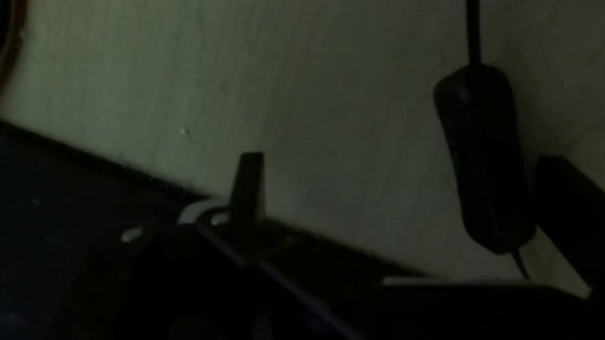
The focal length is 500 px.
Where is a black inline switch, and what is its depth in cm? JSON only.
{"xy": [474, 100], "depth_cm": 14.3}
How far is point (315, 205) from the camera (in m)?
0.173
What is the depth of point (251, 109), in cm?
16.2
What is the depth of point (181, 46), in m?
0.156
